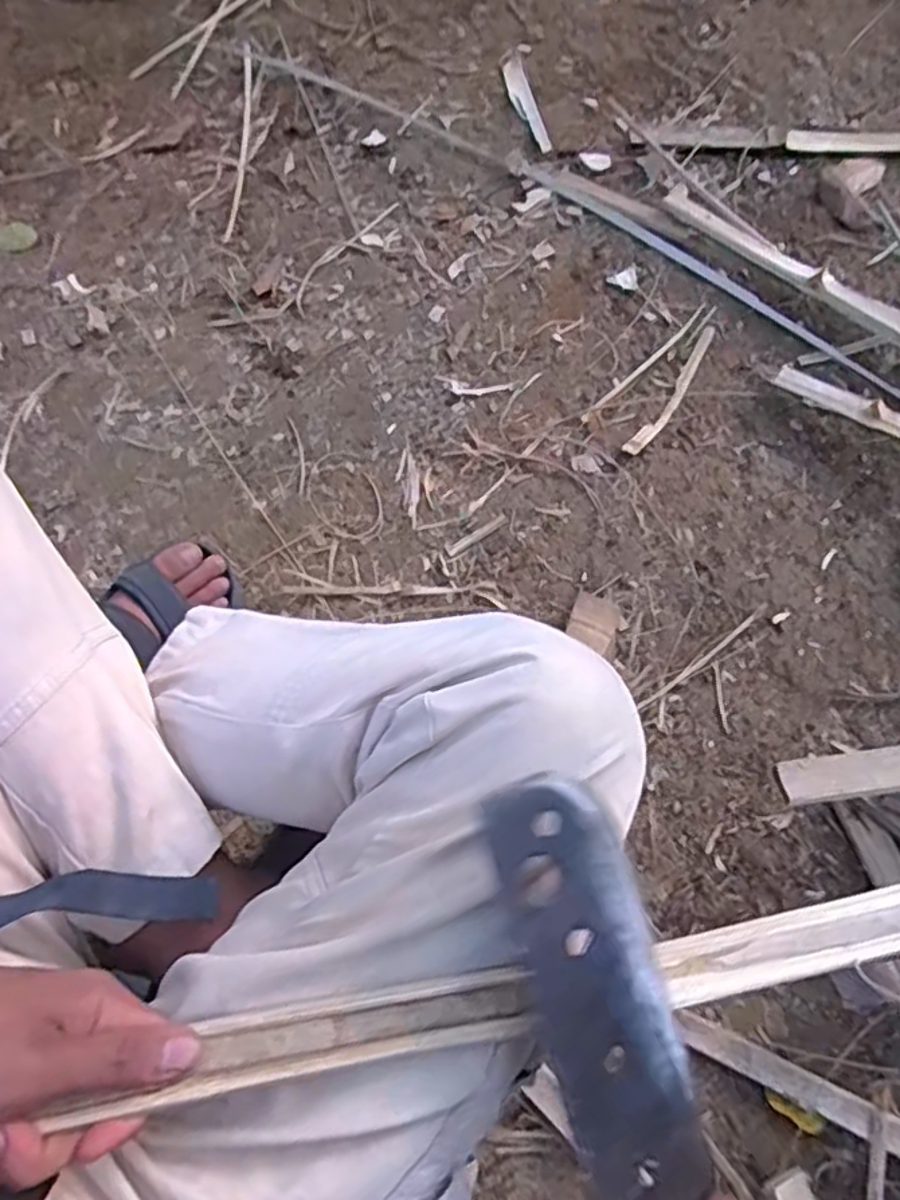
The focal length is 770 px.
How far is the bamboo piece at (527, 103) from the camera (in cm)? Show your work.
Opposite edges: (508, 58), (543, 154)
Actual size ~ 12.7 cm
Apparent size = sqrt((543 - 508)**2 + (154 - 58)**2) = 102 px
Distance = focal length * actual size / apparent size = 770 * 12.7 / 102 = 95.9 cm
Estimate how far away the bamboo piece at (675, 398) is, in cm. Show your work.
Opposite edges: (716, 332), (630, 456)
Actual size ~ 16.2 cm
Apparent size = sqrt((716 - 630)**2 + (456 - 332)**2) = 151 px
Distance = focal length * actual size / apparent size = 770 * 16.2 / 151 = 82.6 cm
